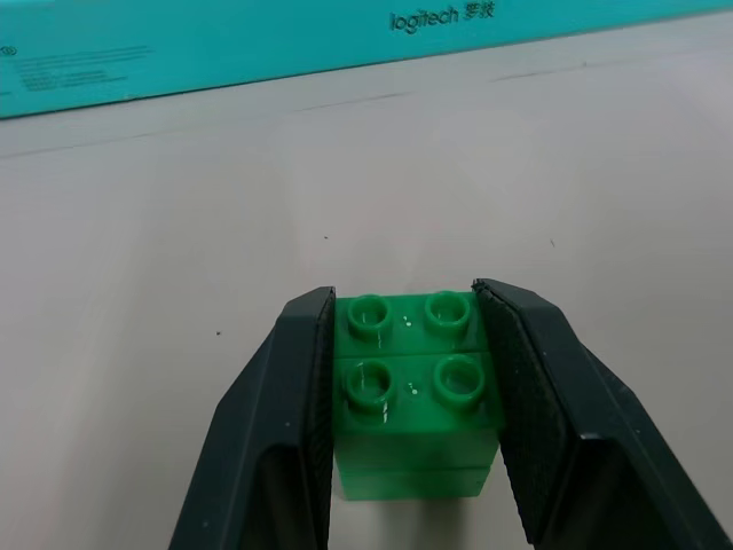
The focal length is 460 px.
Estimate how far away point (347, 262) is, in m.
0.15
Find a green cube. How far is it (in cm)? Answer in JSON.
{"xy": [416, 394], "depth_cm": 8.3}
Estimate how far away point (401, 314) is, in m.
0.10
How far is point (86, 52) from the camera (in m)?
0.19
